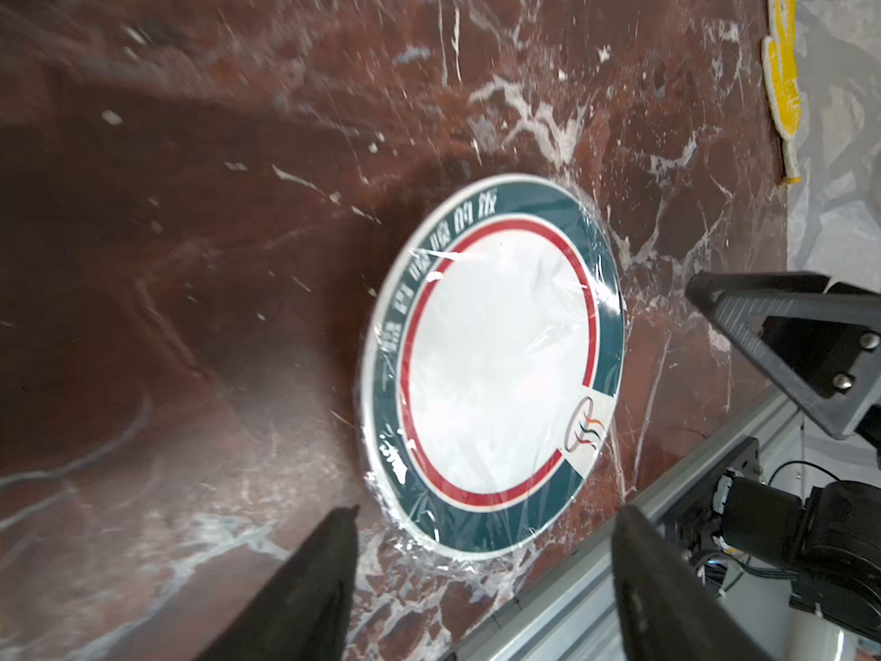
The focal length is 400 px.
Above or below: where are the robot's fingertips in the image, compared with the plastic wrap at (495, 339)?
below
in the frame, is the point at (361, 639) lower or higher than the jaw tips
lower
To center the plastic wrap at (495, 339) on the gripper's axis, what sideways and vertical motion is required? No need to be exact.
right by 7 mm, then down by 28 mm
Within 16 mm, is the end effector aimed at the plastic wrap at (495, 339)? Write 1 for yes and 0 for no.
0
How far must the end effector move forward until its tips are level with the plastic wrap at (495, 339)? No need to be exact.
approx. 122 mm
